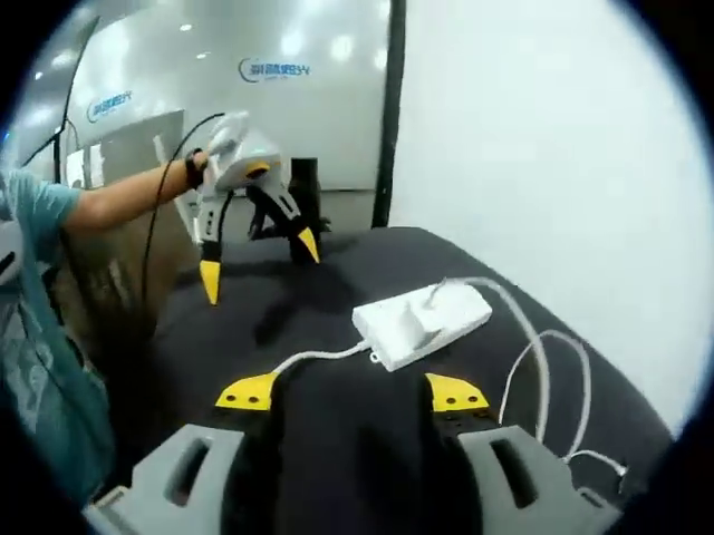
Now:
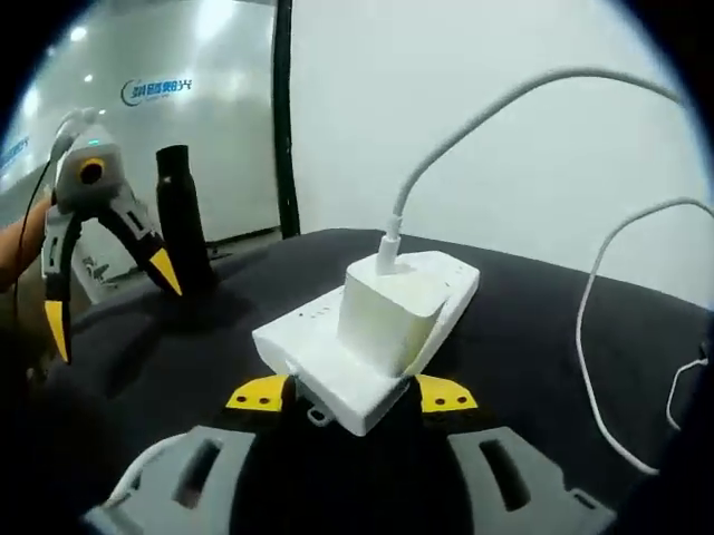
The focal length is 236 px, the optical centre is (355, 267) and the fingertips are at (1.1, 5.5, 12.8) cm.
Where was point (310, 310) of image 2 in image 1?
[387, 305]
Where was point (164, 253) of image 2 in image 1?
[309, 231]
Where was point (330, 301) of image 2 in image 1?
[398, 304]
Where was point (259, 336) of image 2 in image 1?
[356, 312]
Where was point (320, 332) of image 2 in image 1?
[388, 322]
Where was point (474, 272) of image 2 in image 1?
[488, 309]
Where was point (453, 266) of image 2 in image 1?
[475, 302]
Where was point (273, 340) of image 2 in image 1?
[364, 317]
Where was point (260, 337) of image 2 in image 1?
[357, 313]
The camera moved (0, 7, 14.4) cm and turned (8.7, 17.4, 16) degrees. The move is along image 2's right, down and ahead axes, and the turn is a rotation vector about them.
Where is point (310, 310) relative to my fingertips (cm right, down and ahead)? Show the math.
Match in image 1: (387, 305)
Lens distortion: small
With the camera's turn undone = (387, 305) rotated by (-8.7, -17.4, -16) degrees = (330, 342)
Disparity in y = 342 - 310 = 32 px
Pixels from centre = 342 - 267 = 75 px
Depth = (focal length × move down - pixels from centre × move ahead) / disparity = (236 × 7 - 75 × 14.4) / 32 = (1652 - 1080) / 32 = 572 / 32 = 17.9 cm
Right of the camera = (x - centre x) × depth / focal length = (310 - 355) × 17.9 / 236 = -3.4 cm
Down from the camera = (y - centre y) × depth / focal length = (310 - 267) × 17.9 / 236 = 3.3 cm
Offset = (right, down, depth) - fingertips = (-3.4, 3.3, 17.9) - (1.1, 5.5, 12.8) = (-4.5, -2.2, 5.1) cm
If I closed now, would that point be between the fingertips? no
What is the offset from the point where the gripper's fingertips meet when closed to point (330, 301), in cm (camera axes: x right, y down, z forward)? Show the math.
Match in image 1: (398, 304)
Lens distortion: small
With the camera's turn undone = (398, 304) rotated by (-8.7, -17.4, -16) degrees = (341, 337)
Disparity in y = 337 - 301 = 36 px
Pixels from centre = 337 - 267 = 70 px
Depth = (focal length × move down - pixels from centre × move ahead) / disparity = (236 × 7 - 70 × 14.4) / 36 = (1652 - 1008) / 36 = 644 / 36 = 17.9 cm
Right of the camera = (x - centre x) × depth / focal length = (330 - 355) × 17.9 / 236 = -1.9 cm
Down from the camera = (y - centre y) × depth / focal length = (301 - 267) × 17.9 / 236 = 2.6 cm
Offset = (right, down, depth) - fingertips = (-1.9, 2.6, 17.9) - (1.1, 5.5, 12.8) = (-3.0, -2.9, 5.1) cm
If I closed now, would that point be between the fingertips? no
